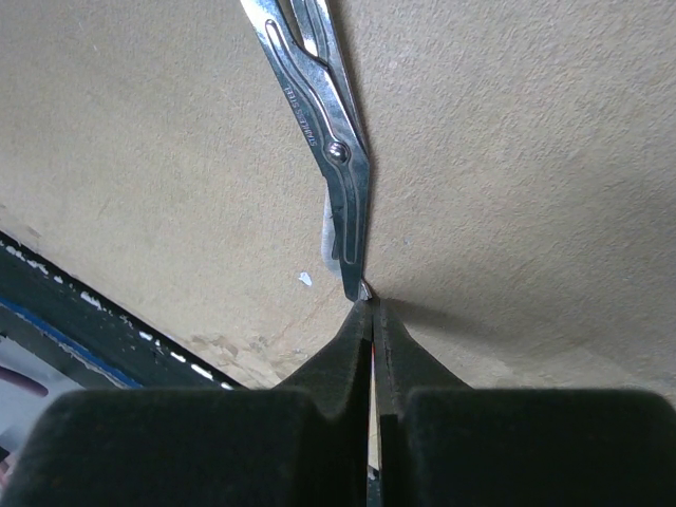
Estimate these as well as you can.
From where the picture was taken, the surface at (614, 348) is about 12 cm away.
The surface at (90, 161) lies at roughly 18 cm from the camera.
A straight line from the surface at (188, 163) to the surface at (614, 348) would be 14 cm long.
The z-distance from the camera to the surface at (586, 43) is 8 cm.
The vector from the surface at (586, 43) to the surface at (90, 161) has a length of 17 cm.
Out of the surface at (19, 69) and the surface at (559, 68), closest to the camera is the surface at (559, 68).
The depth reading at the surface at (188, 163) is 16 cm.
